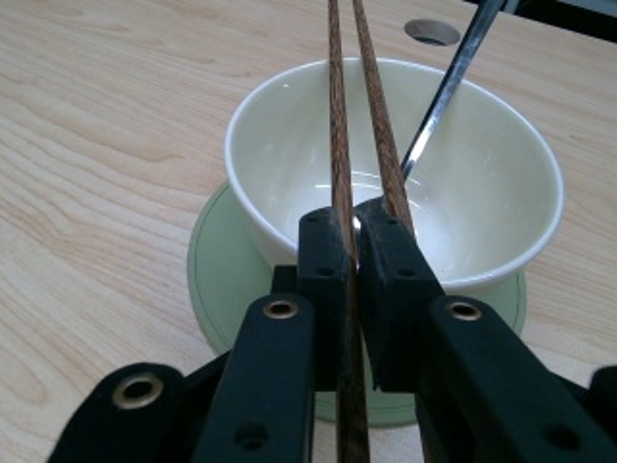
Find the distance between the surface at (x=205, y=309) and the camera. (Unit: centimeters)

That's 18 cm.

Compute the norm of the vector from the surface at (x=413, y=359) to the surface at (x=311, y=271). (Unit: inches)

It comes to 1 in.

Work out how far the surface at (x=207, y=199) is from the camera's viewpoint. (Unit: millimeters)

The surface at (x=207, y=199) sits about 225 mm away.

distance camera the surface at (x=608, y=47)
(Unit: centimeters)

The surface at (x=608, y=47) sits about 37 cm away.

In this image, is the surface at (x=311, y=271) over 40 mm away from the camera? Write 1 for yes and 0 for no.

1

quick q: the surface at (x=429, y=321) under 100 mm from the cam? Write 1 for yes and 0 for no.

1

